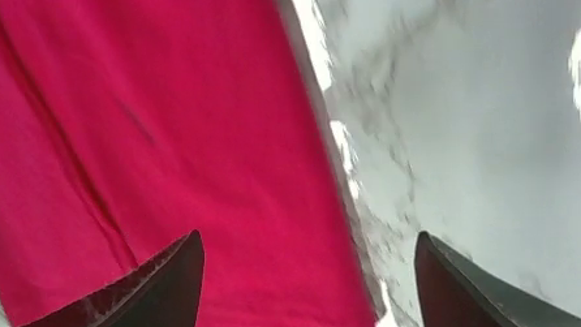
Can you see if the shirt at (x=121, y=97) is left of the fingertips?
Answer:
Yes.
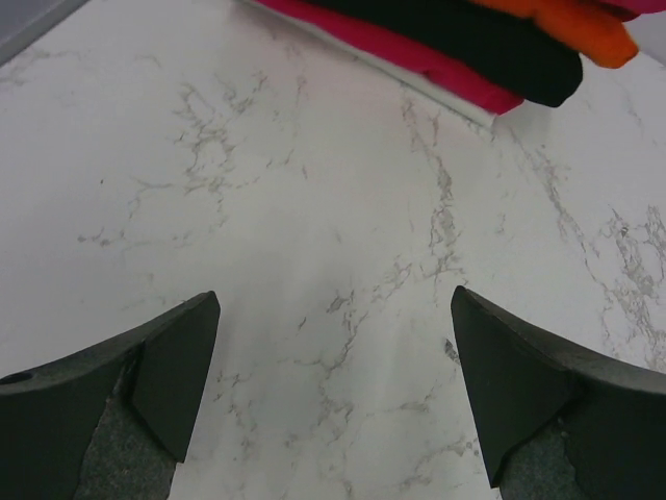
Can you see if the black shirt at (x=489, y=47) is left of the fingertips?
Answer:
No.
